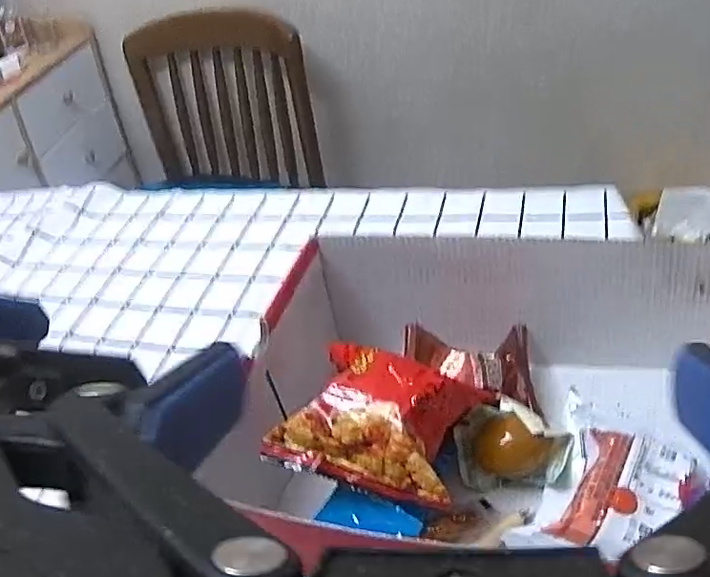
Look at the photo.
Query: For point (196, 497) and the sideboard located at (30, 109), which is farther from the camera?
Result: the sideboard located at (30, 109)
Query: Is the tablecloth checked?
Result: Yes, it is.
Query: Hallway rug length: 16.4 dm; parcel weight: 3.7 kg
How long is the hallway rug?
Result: The hallway rug is 16.4 dm long.
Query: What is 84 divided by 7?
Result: 84 divided by 7 is 12.
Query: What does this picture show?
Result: A gripper is held over an open box of packaged snacks, with a checked tablecloth and a wooden chair behind it.
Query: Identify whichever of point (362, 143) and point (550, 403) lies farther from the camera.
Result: point (362, 143)
